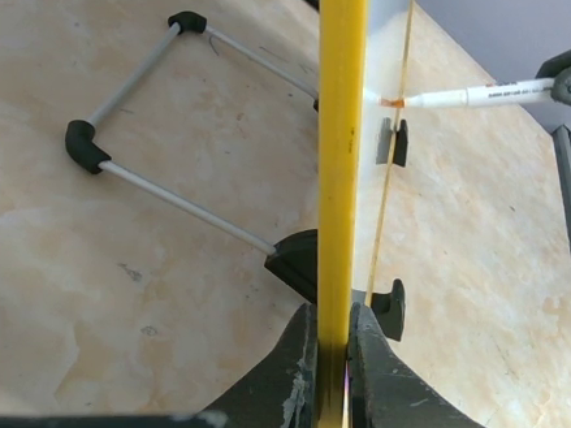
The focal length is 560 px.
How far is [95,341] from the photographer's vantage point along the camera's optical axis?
8.00 inches

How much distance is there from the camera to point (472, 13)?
0.756 meters

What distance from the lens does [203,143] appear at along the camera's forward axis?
11.92 inches

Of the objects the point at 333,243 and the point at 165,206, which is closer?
the point at 333,243

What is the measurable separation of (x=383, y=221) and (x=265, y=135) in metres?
0.092

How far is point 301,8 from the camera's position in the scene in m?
0.480

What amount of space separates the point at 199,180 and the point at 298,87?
0.144 meters

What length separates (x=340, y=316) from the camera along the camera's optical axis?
0.120 meters

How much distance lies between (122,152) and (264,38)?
185 mm

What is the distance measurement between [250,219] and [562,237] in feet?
1.275

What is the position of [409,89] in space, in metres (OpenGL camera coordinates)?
(0.116, 0.116, -0.524)

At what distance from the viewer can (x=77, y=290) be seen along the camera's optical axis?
0.211 meters

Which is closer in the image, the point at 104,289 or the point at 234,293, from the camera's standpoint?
the point at 104,289

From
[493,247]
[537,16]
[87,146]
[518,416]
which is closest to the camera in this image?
[87,146]

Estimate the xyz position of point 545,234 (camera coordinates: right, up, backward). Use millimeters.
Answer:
(250, -20, -519)

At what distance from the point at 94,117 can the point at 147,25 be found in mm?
96

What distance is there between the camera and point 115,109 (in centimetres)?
28.1

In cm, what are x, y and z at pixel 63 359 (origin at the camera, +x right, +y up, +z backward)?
(-7.5, -4.9, -19.3)

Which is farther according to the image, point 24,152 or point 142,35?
point 142,35

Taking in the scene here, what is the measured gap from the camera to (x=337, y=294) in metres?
0.116

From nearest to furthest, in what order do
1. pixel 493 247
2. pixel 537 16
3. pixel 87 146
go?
1. pixel 87 146
2. pixel 493 247
3. pixel 537 16

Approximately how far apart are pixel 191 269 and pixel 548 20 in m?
0.684

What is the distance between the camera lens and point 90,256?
22.3cm
